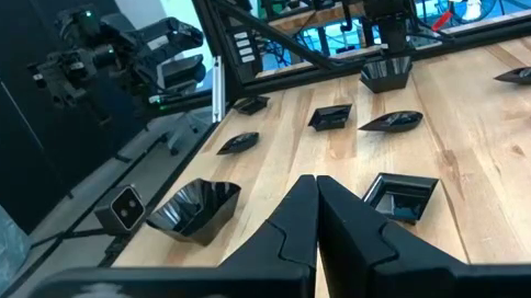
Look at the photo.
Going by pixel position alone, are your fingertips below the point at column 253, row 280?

No.

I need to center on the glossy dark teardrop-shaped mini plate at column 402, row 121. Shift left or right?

Right.

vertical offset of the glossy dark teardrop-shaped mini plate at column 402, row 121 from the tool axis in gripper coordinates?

Down by 3.7 inches.

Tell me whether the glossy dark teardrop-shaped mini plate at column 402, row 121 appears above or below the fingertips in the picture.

Above.

